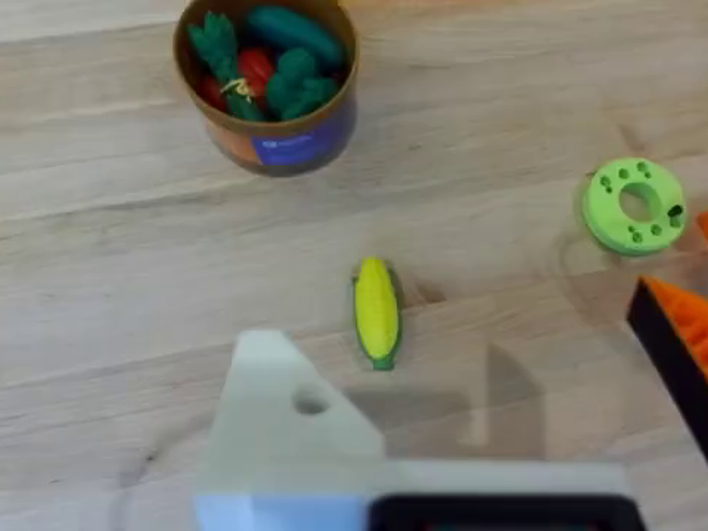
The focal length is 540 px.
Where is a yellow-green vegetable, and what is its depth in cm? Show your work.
Location: (373, 309)
Edge pixels: (377, 258), (377, 369)
Apparent span = 369 − 258 = 111 px
Actual span ≈ 8.8 cm
Distance = focal length × actual span ÷ apparent span = 540 × 8.8 ÷ 111 = 42.8 cm
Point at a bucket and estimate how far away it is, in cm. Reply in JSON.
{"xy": [267, 81], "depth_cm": 43.1}
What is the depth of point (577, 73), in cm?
53.1
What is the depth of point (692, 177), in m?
0.504
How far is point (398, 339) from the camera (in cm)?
42.7
